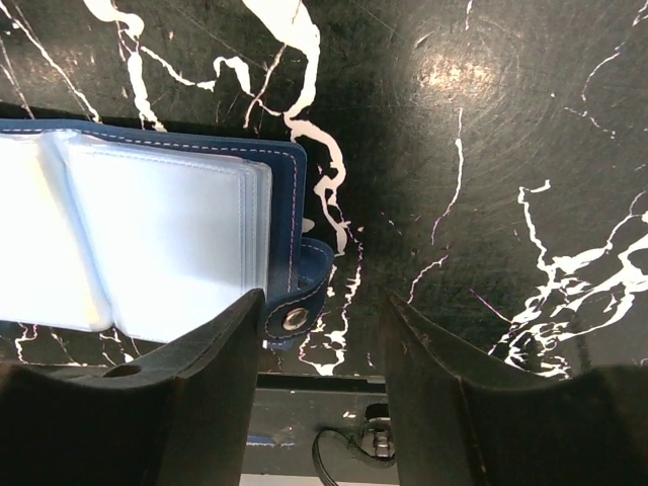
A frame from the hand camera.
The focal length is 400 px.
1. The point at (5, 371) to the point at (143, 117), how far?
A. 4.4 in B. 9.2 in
A
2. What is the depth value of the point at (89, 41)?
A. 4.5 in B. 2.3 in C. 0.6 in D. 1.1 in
A
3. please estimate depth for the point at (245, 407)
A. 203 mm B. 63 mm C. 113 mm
C
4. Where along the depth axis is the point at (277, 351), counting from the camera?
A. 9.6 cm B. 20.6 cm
B
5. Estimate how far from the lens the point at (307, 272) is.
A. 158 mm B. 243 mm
A
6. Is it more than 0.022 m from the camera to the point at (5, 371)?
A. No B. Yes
B
